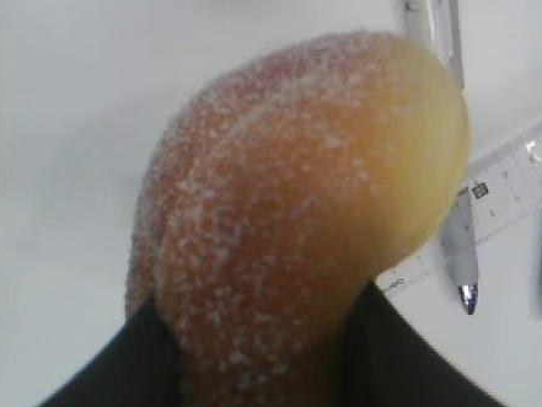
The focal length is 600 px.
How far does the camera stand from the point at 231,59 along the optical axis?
18.9 cm

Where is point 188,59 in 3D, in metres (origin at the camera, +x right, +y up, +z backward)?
(-0.026, 0.045, -0.187)

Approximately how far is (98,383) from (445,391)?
1.71 inches

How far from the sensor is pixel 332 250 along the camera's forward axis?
0.090 meters

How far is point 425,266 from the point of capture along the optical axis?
0.227 metres

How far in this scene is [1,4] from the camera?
0.564 feet

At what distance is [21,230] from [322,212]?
14.5 cm

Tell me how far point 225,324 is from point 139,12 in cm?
12.2

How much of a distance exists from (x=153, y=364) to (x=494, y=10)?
0.167 meters

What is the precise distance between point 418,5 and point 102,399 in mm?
154

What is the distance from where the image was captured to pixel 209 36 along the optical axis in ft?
0.607

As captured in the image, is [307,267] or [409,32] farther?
[409,32]

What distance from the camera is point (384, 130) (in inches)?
3.72

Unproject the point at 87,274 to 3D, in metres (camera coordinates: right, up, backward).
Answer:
(-0.064, -0.025, -0.213)

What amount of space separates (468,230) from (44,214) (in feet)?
0.482

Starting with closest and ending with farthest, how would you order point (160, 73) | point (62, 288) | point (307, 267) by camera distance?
point (307, 267), point (160, 73), point (62, 288)

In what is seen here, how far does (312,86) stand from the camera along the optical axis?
0.100 m

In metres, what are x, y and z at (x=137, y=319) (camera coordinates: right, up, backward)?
(-0.021, -0.018, -0.097)

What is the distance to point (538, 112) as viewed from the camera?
0.212m

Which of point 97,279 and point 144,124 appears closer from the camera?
point 144,124

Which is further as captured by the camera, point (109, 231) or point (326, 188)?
point (109, 231)

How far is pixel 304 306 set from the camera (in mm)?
89

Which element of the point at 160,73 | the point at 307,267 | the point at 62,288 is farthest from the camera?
the point at 62,288
